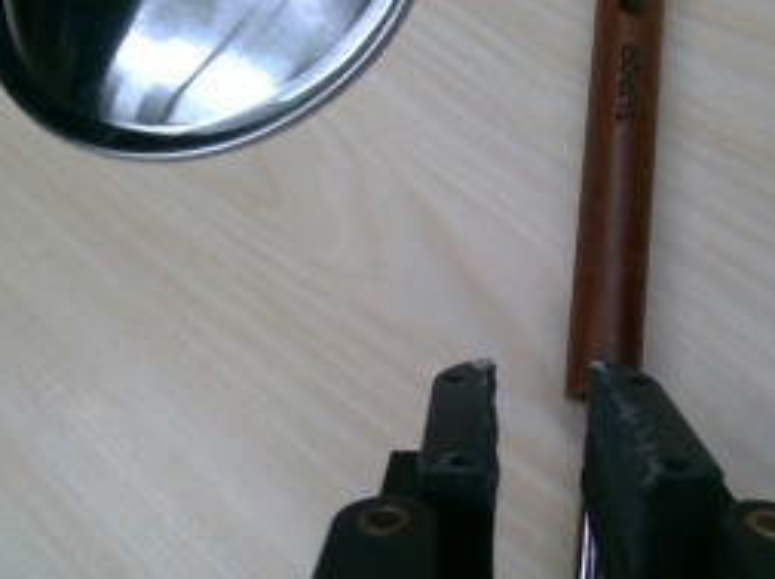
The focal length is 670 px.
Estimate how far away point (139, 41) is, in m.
0.199
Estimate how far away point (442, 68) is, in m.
0.191
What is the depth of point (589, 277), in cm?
16.2
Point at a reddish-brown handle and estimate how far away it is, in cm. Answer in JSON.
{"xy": [608, 307], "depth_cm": 15.9}
